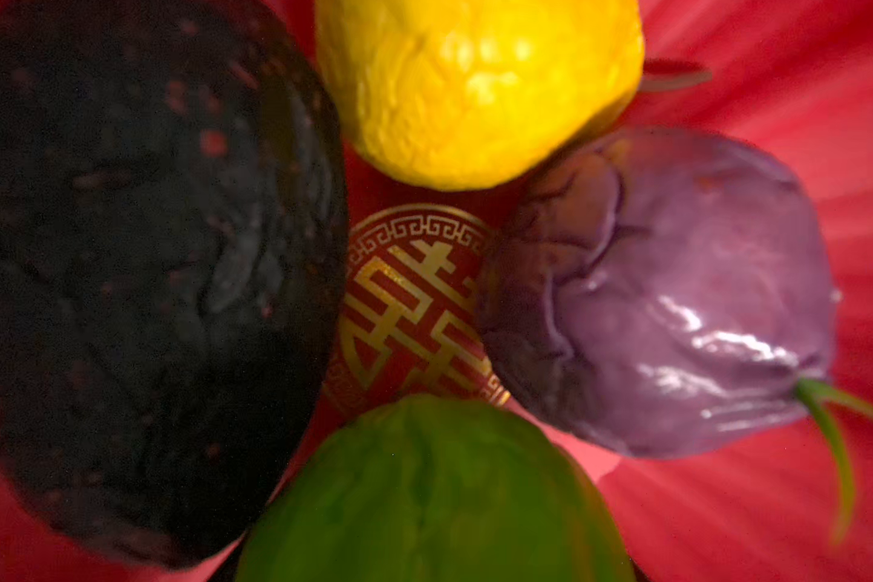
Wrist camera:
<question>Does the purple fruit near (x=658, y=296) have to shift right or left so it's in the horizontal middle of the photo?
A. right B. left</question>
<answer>B. left</answer>
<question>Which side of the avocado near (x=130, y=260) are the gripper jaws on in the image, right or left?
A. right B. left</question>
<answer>A. right</answer>
